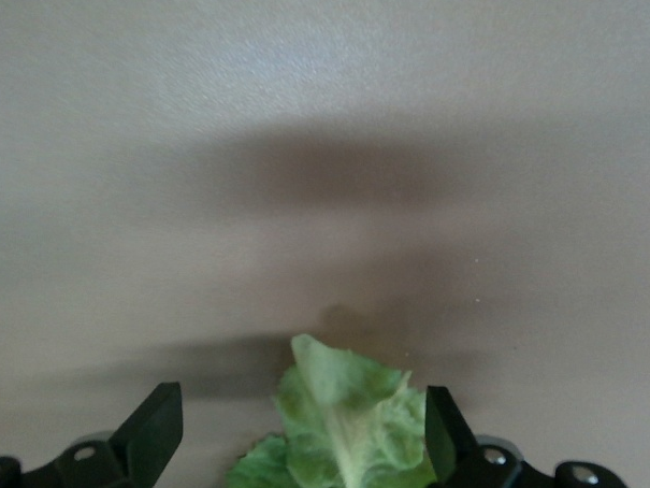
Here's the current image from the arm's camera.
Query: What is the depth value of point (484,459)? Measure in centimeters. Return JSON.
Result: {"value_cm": 10.2}
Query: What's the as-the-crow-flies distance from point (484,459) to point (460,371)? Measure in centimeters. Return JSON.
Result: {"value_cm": 7.2}
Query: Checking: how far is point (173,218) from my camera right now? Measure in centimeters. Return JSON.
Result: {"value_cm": 15.5}
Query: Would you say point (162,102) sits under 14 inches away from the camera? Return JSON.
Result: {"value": true}
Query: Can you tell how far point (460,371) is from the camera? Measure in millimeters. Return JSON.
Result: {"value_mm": 172}
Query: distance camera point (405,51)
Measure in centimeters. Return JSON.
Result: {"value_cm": 13.8}
